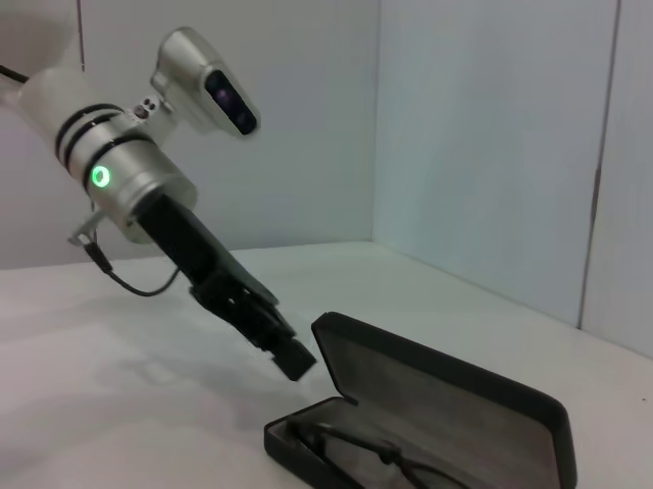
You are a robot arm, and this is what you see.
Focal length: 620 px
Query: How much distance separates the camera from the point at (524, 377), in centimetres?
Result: 52 centimetres.
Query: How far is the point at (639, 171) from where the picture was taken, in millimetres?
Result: 544 millimetres.
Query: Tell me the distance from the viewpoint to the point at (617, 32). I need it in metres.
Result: 0.55 metres.
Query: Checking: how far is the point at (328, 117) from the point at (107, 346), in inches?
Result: 20 inches.
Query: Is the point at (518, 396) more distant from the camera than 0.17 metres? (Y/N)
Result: Y.
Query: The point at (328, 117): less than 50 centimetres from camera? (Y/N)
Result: N.
